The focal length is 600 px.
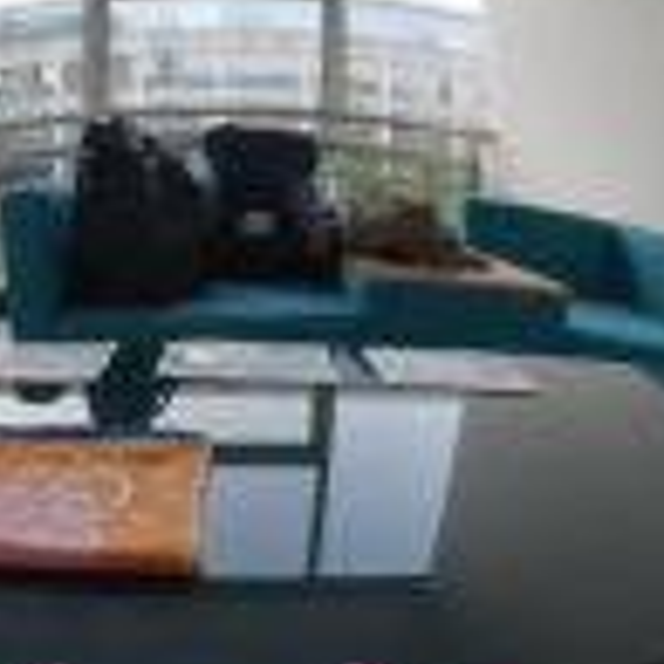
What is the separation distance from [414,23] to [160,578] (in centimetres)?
328.9

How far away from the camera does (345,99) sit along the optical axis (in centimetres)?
303.0

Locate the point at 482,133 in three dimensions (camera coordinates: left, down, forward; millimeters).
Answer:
(-844, -1077, 3030)

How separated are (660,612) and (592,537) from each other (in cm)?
9.3

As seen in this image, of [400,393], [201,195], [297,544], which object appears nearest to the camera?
[297,544]

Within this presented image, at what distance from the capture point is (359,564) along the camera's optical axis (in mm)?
352

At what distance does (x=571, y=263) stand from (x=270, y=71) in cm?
194.3

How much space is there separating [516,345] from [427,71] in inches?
91.83

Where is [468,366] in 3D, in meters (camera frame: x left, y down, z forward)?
(-0.183, 0.039, 0.782)

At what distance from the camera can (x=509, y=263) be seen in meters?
1.812

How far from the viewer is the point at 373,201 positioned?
1.301 meters

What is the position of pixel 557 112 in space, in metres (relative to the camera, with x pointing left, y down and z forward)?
(-1.017, -0.971, 2.335)

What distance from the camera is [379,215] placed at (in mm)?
1264

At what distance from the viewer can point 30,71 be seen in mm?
2733

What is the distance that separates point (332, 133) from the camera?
3042 millimetres

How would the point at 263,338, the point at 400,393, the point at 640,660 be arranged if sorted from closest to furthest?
the point at 640,660 → the point at 400,393 → the point at 263,338

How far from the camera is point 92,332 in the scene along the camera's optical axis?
1.093 m

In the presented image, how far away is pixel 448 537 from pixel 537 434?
0.236 metres

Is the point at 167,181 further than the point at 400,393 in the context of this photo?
Yes

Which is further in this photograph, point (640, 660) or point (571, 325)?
point (571, 325)

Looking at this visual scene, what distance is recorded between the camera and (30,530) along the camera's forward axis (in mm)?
323

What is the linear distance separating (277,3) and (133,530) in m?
3.217
